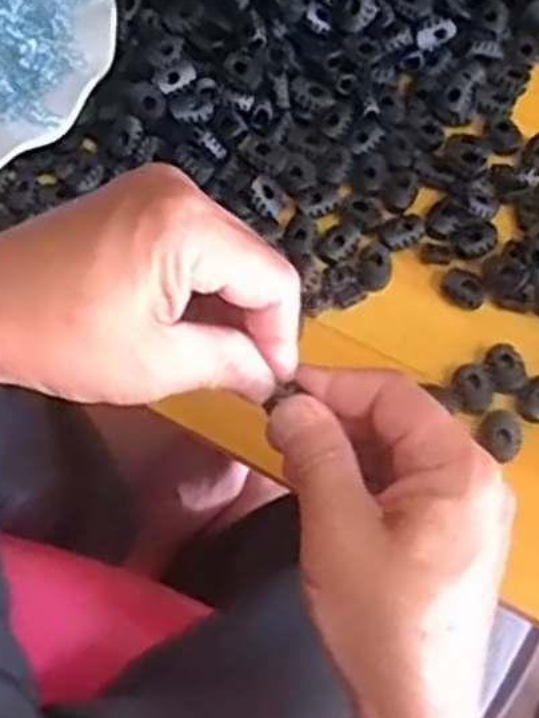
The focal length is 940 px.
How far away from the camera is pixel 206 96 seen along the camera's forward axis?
47.1 cm

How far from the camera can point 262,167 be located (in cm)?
46.9

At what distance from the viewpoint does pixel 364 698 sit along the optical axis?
31.1 cm

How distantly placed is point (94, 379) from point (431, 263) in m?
0.205

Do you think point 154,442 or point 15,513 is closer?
point 15,513

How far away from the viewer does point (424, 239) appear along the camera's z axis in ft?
1.508

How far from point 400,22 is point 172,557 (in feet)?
1.713

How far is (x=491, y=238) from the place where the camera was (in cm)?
45.8

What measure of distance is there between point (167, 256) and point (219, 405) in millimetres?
141

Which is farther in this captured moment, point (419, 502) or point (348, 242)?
point (348, 242)

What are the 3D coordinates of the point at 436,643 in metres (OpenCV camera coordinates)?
(0.052, 0.089, 0.309)

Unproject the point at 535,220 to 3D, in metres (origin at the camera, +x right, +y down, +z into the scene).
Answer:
(0.129, -0.068, 0.461)

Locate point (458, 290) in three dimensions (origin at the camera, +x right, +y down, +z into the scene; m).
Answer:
(0.089, -0.033, 0.450)

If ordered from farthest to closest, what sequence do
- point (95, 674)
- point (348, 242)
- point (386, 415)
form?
point (95, 674) → point (348, 242) → point (386, 415)

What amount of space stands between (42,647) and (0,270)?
36.0 cm

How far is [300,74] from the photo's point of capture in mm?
474

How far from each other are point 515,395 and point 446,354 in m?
0.036

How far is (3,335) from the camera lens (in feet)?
0.984

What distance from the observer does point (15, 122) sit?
47.2 centimetres

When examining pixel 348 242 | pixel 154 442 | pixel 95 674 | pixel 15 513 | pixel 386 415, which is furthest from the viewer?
pixel 154 442

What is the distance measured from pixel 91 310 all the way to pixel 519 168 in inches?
10.34

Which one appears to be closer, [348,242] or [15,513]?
[348,242]

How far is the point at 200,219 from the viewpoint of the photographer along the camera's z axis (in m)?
0.307
